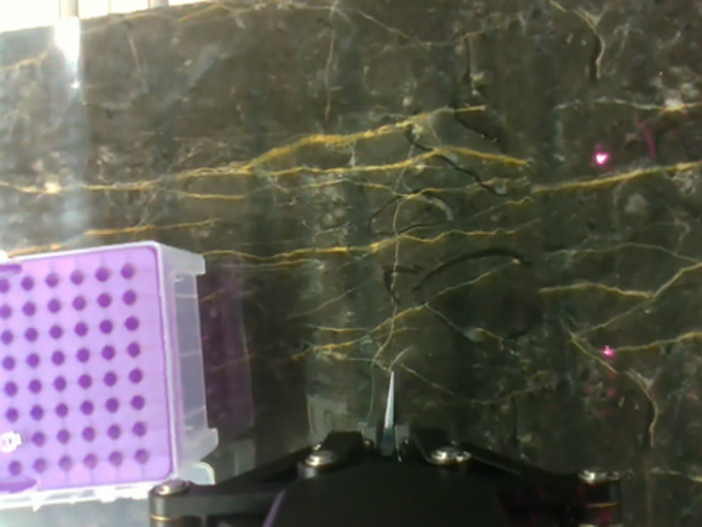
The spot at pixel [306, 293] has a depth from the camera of 0.272 metres.
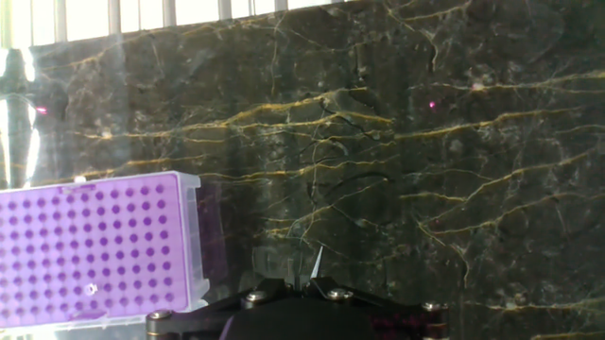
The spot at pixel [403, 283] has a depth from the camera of 0.287 metres.
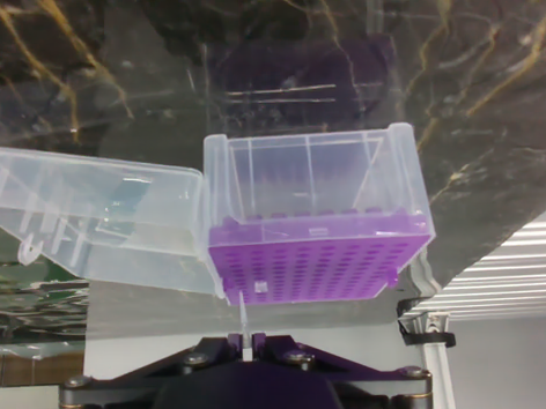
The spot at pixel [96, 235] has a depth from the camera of 0.298 metres.
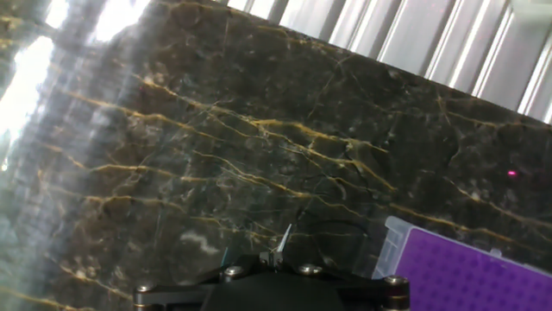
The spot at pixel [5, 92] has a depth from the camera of 0.277 metres.
